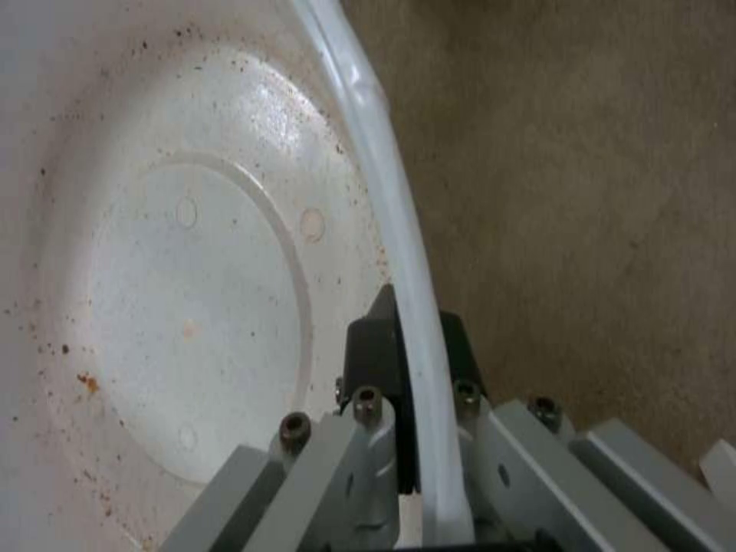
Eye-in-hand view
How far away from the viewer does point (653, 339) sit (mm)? I'd estimate 587mm.
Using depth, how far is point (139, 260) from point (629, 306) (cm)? Around 66.5cm.
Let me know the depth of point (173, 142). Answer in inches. That's 7.5in.
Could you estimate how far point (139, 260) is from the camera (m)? Maybe 0.198m.
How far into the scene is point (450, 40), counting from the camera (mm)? Roughly 627mm.
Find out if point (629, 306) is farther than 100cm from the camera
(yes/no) no
